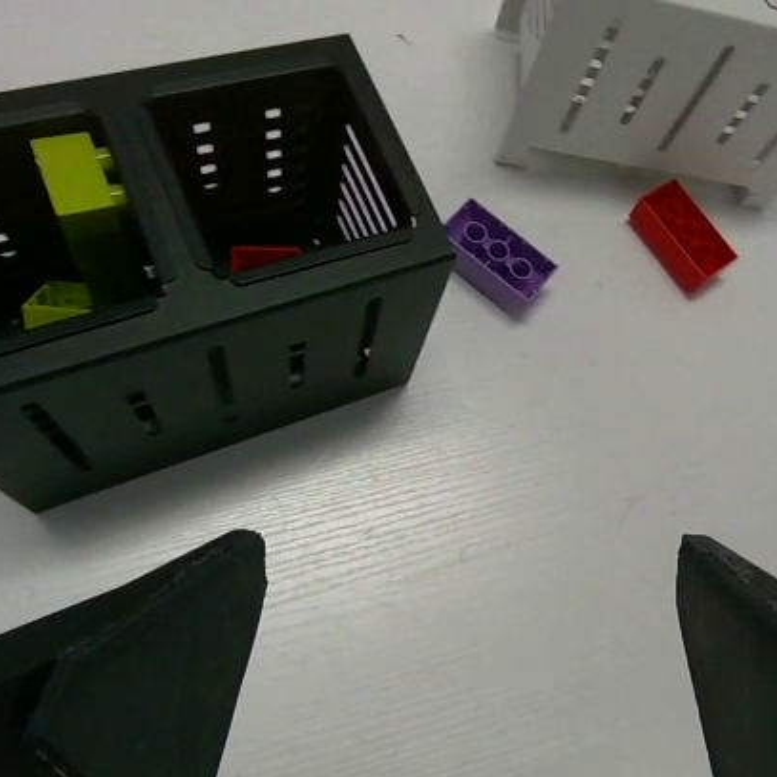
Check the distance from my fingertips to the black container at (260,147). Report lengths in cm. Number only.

24.7

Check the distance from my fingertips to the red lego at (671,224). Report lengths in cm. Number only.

37.3

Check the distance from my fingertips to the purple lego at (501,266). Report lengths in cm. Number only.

30.1

